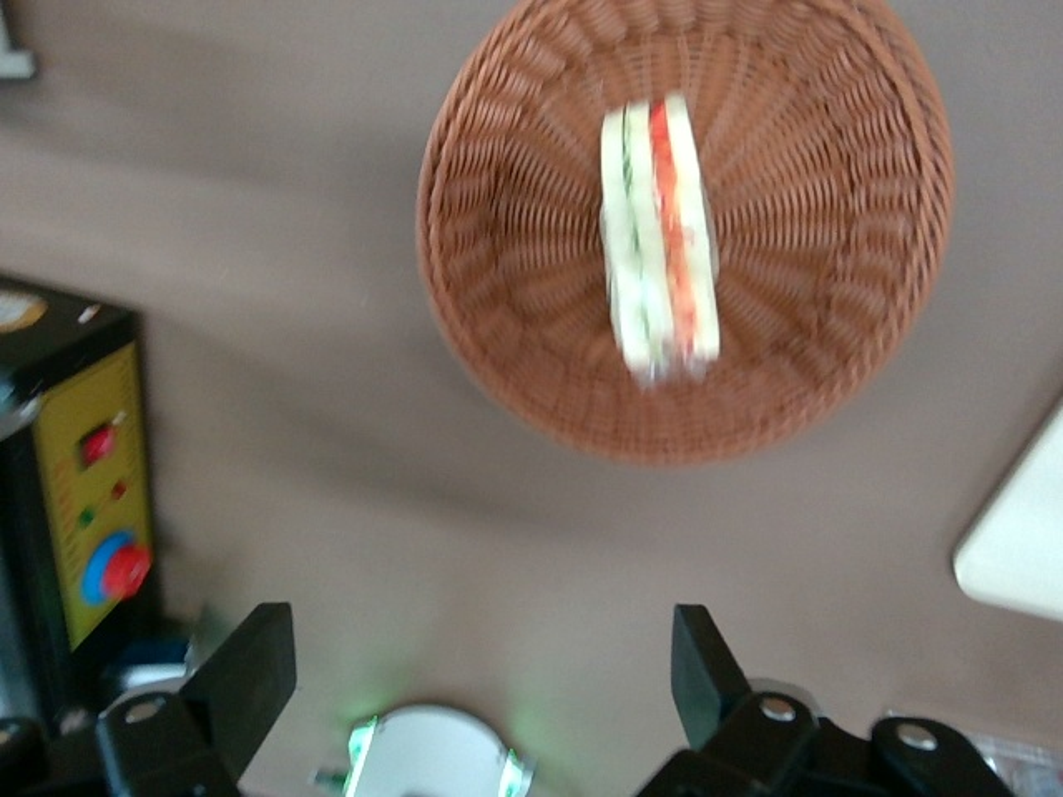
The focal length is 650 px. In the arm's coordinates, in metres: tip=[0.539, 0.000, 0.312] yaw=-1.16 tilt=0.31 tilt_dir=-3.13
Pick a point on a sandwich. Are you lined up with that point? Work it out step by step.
Sandwich: at (658, 236)
Where the gripper would land: (569, 290)
Gap right in the picture ≈ 0.050 m
Gap up in the picture ≈ 0.052 m
Picture right, in the arm's axes = (cos(yaw), sin(yaw)) = (cos(-1.16), sin(-1.16)) = (0.399, -0.917)
Picture up, in the arm's axes = (-sin(yaw), cos(yaw)) = (0.917, 0.399)
Move = gap right × picture right + gap up × picture up = 0.050 × (0.399, -0.917) + 0.052 × (0.917, 0.399) = (0.068, -0.025) m
Target = tip + move = (0.539, 0.000) + (0.068, -0.025) = (0.607, -0.025) m
Length of the move = √(0.068² + (-0.025)²) = 0.072 m
Lined up (within 0.02 m)? 0.072 ≥ 0.02, so no
